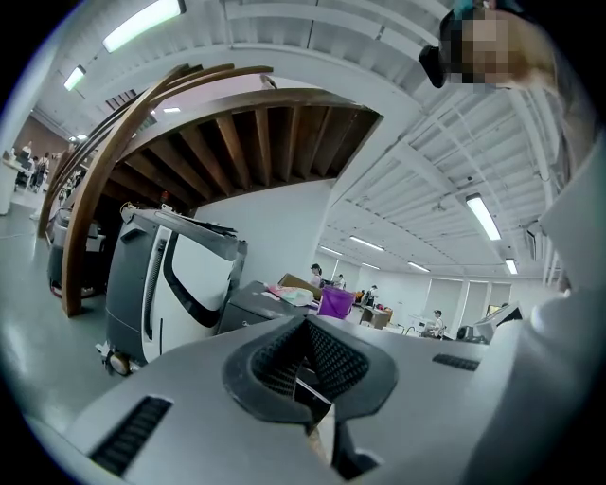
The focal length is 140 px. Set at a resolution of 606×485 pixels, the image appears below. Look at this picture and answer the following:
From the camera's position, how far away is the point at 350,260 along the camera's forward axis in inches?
197.28

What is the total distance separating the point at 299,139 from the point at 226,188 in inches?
40.80

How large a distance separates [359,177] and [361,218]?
4.638 ft

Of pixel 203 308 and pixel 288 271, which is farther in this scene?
pixel 288 271

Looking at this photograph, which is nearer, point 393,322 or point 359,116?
point 359,116

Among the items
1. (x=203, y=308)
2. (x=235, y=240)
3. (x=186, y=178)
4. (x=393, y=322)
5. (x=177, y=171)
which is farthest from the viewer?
(x=393, y=322)

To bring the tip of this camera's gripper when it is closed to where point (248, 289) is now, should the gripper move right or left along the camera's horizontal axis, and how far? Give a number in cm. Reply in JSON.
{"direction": "left", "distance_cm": 28.7}

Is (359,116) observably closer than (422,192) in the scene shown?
Yes

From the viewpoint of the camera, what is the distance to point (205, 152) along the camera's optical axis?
986mm

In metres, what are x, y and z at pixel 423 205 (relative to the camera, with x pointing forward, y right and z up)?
(1.722, 1.847, 0.595)

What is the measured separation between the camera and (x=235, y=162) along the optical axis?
1188mm

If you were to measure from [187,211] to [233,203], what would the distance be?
0.69 meters

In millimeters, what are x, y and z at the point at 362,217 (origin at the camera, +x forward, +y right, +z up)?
(2863, 1302, 577)

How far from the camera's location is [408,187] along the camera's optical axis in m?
1.58

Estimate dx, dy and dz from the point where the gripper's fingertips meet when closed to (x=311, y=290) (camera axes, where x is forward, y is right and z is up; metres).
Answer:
(1.207, 0.091, -0.380)

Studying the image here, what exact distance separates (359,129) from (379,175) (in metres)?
0.73

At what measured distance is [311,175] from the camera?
75.31 inches

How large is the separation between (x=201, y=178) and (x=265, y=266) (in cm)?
130.3

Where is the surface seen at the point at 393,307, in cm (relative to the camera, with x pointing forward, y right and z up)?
(468.5, 356.3, -241.2)

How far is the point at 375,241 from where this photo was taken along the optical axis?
3720mm

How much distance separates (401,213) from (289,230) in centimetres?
198.0

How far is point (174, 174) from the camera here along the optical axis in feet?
3.64

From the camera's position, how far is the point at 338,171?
6.333 feet

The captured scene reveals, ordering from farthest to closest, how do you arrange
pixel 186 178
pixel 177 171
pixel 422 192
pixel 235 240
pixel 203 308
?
pixel 422 192, pixel 186 178, pixel 177 171, pixel 235 240, pixel 203 308

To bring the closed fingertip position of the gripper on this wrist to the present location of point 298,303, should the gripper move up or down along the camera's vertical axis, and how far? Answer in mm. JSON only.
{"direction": "down", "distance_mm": 265}

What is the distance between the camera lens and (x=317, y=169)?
1822 mm

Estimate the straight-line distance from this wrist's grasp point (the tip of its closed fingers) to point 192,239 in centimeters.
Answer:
69.1
